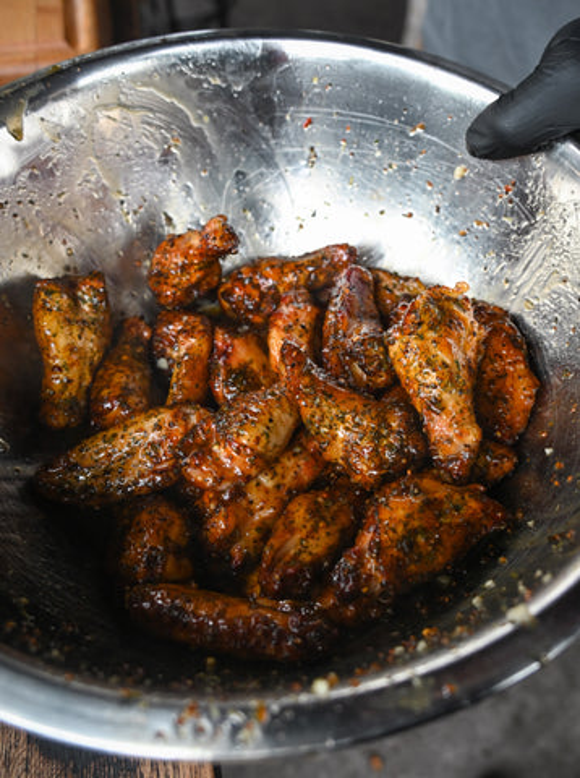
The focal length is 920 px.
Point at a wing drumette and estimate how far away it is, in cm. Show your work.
Pixel: (441, 373)
Endpoints: (430, 289), (457, 480)
Apparent size = sqrt((457 - 430)^2 + (480 - 289)^2) = 193 px
Physical size: about 8.8 cm
Depth = focal length * physical size / apparent size = 920 * 8.8 / 193 = 41.9 cm
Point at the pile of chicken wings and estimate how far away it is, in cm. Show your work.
Pixel: (281, 435)
Endpoints: (42, 420), (514, 440)
Apparent size = sqrt((514 - 42)^2 + (440 - 420)^2) = 472 px
Physical size: about 21.8 cm
Depth = focal length * physical size / apparent size = 920 * 21.8 / 472 = 42.5 cm
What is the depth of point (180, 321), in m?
0.481
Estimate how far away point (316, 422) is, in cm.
42.3
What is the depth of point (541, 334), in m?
0.449
